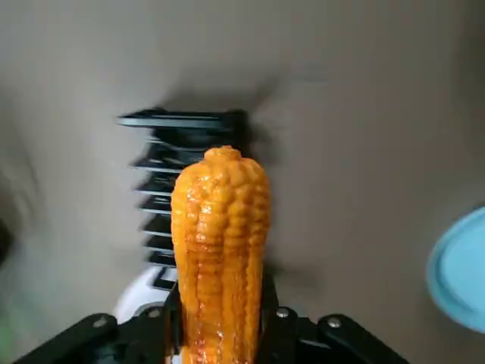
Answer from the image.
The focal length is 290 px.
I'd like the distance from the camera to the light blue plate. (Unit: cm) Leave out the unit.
35.5
